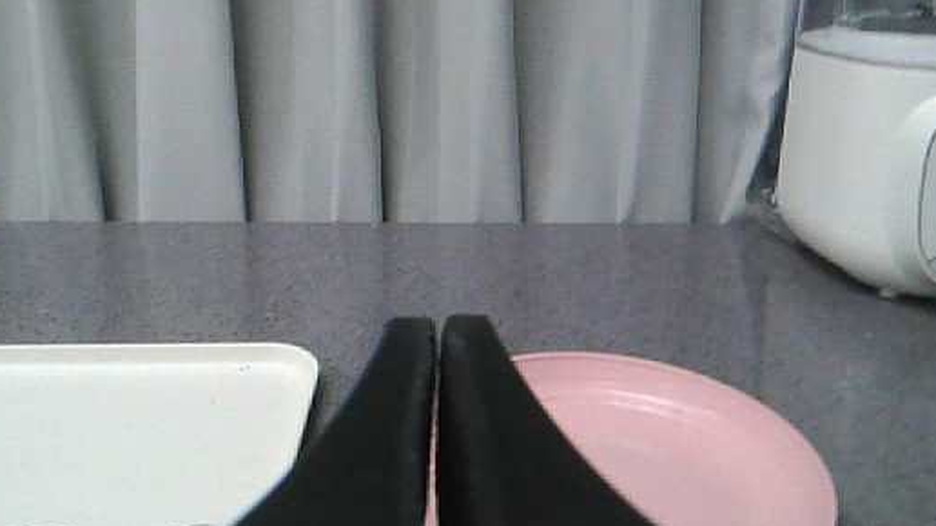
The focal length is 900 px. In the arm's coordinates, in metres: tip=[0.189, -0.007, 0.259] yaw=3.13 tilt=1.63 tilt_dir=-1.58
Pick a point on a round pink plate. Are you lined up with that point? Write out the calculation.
Round pink plate: at (713, 467)
Where the gripper would land, going straight down: below the image
Offset right in the image ≈ 0.131 m
Offset up in the image ≈ 0.257 m
Image right, in the arm's axes = (cos(yaw), sin(yaw)) = (cos(3.13), sin(3.13)) = (-1.000, 0.012)
Image up, in the arm's axes = (-sin(yaw), cos(yaw)) = (-0.012, -1.000)
Move = offset right × image right + offset up × image up = 0.131 × (-1.000, 0.012) + 0.257 × (-0.012, -1.000) = (-0.134, -0.255) m
Target = tip + move = (0.189, -0.007) + (-0.134, -0.255) = (0.055, -0.262) m
Distance to move = √((-0.134)² + (-0.255)²) = 0.288 m
Lined up (within 0.02 m)? 0.288 ≥ 0.02, so no
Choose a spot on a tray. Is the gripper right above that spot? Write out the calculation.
Tray: at (39, 481)
Where the gripper would land, going straight down: below the image
Offset right in the image ≈ -0.188 m
Offset up in the image ≈ 0.260 m
Image right, in the arm's axes = (cos(yaw), sin(yaw)) = (cos(3.13), sin(3.13)) = (-1.000, 0.012)
Image up, in the arm's axes = (-sin(yaw), cos(yaw)) = (-0.012, -1.000)
Move = offset right × image right + offset up × image up = -0.188 × (-1.000, 0.012) + 0.260 × (-0.012, -1.000) = (0.185, -0.262) m
Target = tip + move = (0.189, -0.007) + (0.185, -0.262) = (0.374, -0.269) m
Distance to move = √(0.185² + (-0.262)²) = 0.321 m
Lined up (within 0.02 m)? 0.321 ≥ 0.02, so no
